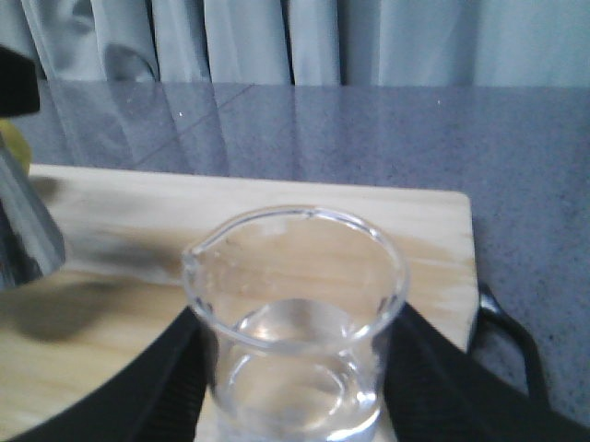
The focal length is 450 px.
Of the surface at column 79, row 87 and the surface at column 245, row 247, which is a longer way from the camera? the surface at column 79, row 87
Where along the depth axis is the surface at column 443, row 328, counting from the camera in centimetres? around 18 cm
What margin of depth does the surface at column 432, row 99 have over the surface at column 239, row 208 in centimetres? around 22 cm
Who's farther from the camera here, the surface at column 169, row 300 or the surface at column 64, row 210? the surface at column 64, row 210
Estimate, in the real 3D scene, the distance from the surface at column 239, row 208 to the surface at column 64, row 210. (Unit: centimetres) around 11 cm
How far is the surface at column 443, row 328 from the surface at column 169, row 300 in centimetres? around 12 cm
